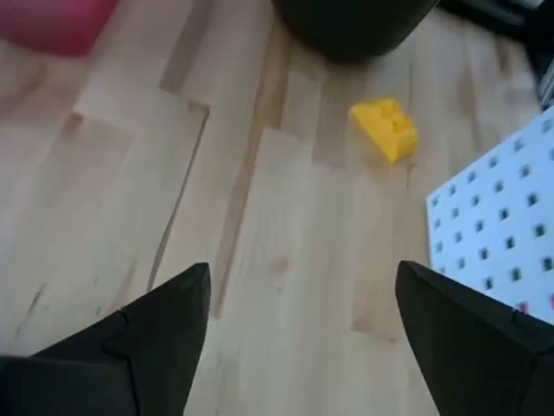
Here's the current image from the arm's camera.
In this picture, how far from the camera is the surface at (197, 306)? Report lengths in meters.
~0.090 m

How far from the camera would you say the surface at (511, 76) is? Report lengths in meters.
~0.456 m

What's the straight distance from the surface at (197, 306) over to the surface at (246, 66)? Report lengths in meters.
~0.273 m

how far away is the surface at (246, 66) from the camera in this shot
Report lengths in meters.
~0.321 m

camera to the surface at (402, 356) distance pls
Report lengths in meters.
~0.249 m

